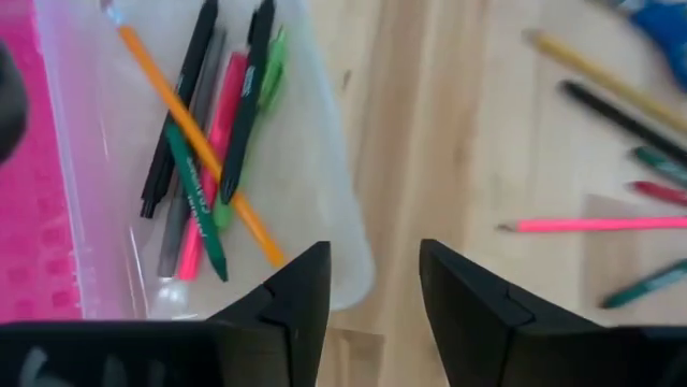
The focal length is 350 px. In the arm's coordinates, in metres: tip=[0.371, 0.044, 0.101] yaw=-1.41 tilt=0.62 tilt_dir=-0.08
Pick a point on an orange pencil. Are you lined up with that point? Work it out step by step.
Orange pencil: at (193, 135)
Where the gripper would land if it went straight down: (335, 271)
Error right in the image ≈ -0.082 m
Error up in the image ≈ 0.070 m
Image right, in the arm's axes = (cos(yaw), sin(yaw)) = (cos(-1.41), sin(-1.41)) = (0.160, -0.987)
Image up, in the arm's axes = (-sin(yaw), cos(yaw)) = (0.987, 0.160)
Move = error right × image right + error up × image up = -0.082 × (0.160, -0.987) + 0.070 × (0.987, 0.160) = (0.056, 0.092) m
Target = tip + move = (0.371, 0.044) + (0.056, 0.092) = (0.427, 0.136) m
Distance to move = √(0.056² + 0.092²) = 0.108 m
Lined up (within 0.02 m)? 0.108 ≥ 0.02, so no
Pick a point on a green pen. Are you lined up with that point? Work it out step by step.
Green pen: at (199, 204)
Where the gripper would land if it went straight down: (335, 271)
Error right in the image ≈ -0.076 m
Error up in the image ≈ 0.033 m
Image right, in the arm's axes = (cos(yaw), sin(yaw)) = (cos(-1.41), sin(-1.41)) = (0.160, -0.987)
Image up, in the arm's axes = (-sin(yaw), cos(yaw)) = (0.987, 0.160)
Move = error right × image right + error up × image up = -0.076 × (0.160, -0.987) + 0.033 × (0.987, 0.160) = (0.020, 0.080) m
Target = tip + move = (0.371, 0.044) + (0.020, 0.080) = (0.391, 0.124) m
Distance to move = √(0.020² + 0.080²) = 0.082 m
Lined up (within 0.02 m)? 0.082 ≥ 0.02, so no
